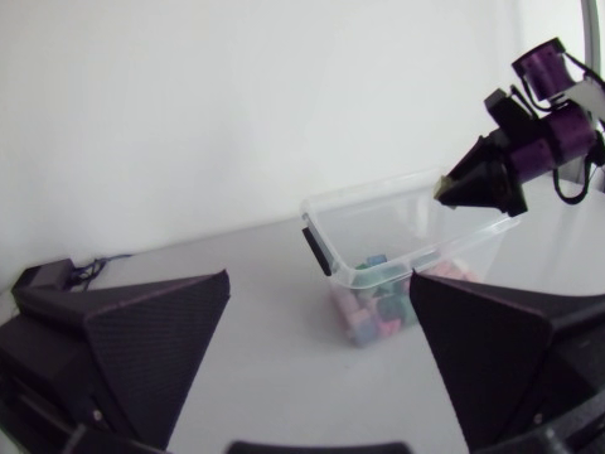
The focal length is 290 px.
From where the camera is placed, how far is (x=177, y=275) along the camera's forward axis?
1.933 feet

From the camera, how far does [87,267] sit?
2.029ft

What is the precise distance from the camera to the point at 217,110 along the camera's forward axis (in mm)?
566

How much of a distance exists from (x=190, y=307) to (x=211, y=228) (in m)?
0.662

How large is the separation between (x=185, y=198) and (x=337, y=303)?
435 mm

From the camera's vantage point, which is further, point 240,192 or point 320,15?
point 240,192

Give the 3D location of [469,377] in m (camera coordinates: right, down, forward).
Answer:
(0.045, 0.043, 0.061)

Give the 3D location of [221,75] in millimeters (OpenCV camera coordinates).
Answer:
(-177, -318, 528)

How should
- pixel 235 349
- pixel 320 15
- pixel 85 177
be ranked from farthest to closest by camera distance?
pixel 85 177
pixel 320 15
pixel 235 349

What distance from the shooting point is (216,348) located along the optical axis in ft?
1.372

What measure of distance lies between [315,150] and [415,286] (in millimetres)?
603

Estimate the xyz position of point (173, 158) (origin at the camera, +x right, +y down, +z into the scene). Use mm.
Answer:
(-298, -152, 595)

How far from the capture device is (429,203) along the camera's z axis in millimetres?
474

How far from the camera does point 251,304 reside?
496 millimetres

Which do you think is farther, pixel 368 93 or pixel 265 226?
pixel 265 226

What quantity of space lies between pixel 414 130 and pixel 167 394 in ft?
2.527

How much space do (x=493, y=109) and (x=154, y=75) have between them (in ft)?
2.017

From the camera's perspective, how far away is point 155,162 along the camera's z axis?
0.589 meters

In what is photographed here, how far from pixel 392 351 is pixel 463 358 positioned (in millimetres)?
348

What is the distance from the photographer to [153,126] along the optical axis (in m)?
0.547

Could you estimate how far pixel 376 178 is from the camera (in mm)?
738

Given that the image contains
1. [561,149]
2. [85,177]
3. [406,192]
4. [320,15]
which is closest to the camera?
[561,149]

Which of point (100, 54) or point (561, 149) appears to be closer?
point (561, 149)
